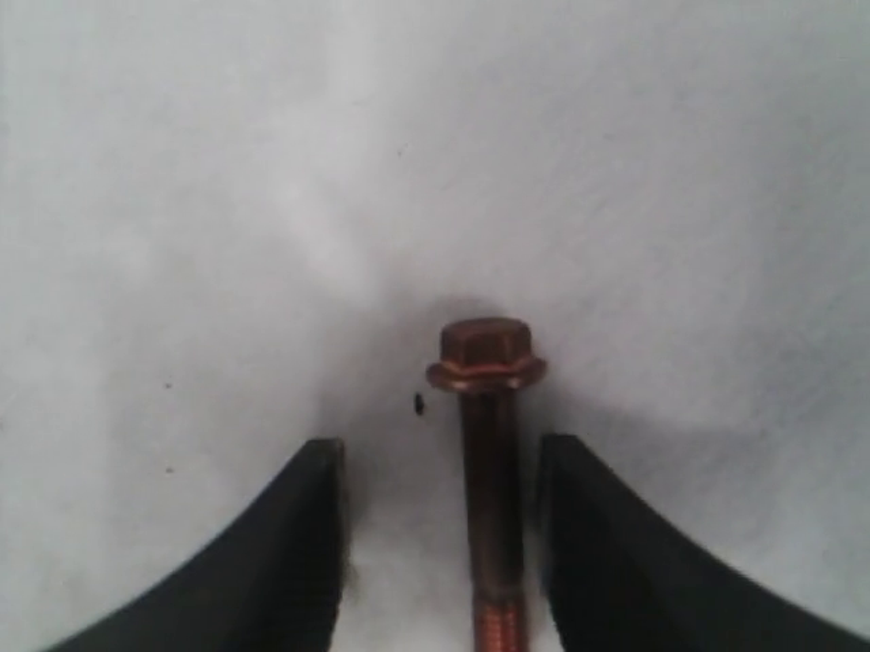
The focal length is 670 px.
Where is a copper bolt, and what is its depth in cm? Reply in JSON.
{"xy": [490, 455], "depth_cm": 11.7}
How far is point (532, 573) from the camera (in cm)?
12.6
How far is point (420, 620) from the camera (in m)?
0.131
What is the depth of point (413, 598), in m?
0.130
